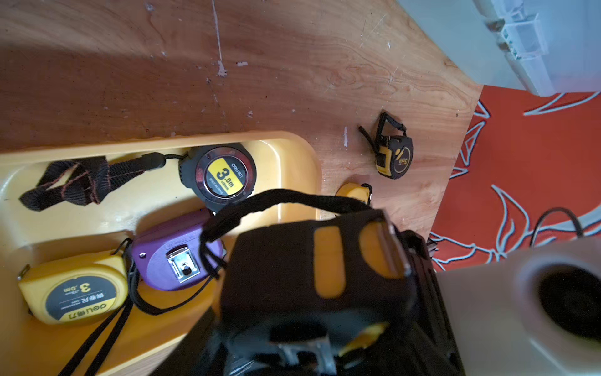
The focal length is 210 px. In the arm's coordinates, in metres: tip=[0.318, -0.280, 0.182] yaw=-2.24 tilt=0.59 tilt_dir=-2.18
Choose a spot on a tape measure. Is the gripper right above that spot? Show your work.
Tape measure: at (218, 169)
Spot straight below the gripper: (224, 190)
Error right in the picture ≈ -0.001 m
Error up in the picture ≈ 0.019 m
Picture right, in the arm's axes = (cos(yaw), sin(yaw)) = (cos(-2.24), sin(-2.24)) = (-0.620, -0.784)
Picture up, in the arm's axes = (-sin(yaw), cos(yaw)) = (0.784, -0.620)
Move = error right * picture right + error up * picture up = -0.001 * (-0.620, -0.784) + 0.019 * (0.784, -0.620) = (0.016, -0.011) m
Target = tip + move = (0.318, -0.280) + (0.016, -0.011) = (0.334, -0.291) m
Length of the move = sqrt(0.016^2 + (-0.011)^2) = 0.019 m
Lined up (within 0.02 m)? 0.019 < 0.02, so yes
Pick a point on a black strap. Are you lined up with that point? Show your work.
Black strap: at (97, 178)
Spot straight below the gripper: (224, 190)
Error right in the picture ≈ -0.080 m
Error up in the picture ≈ 0.029 m
Picture right, in the arm's axes = (cos(yaw), sin(yaw)) = (cos(-2.24), sin(-2.24)) = (-0.620, -0.784)
Picture up, in the arm's axes = (-sin(yaw), cos(yaw)) = (0.784, -0.620)
Move = error right * picture right + error up * picture up = -0.080 * (-0.620, -0.784) + 0.029 * (0.784, -0.620) = (0.072, 0.045) m
Target = tip + move = (0.318, -0.280) + (0.072, 0.045) = (0.390, -0.235) m
Length of the move = sqrt(0.072^2 + 0.045^2) = 0.085 m
Lined up (within 0.02 m)? 0.085 >= 0.02, so no
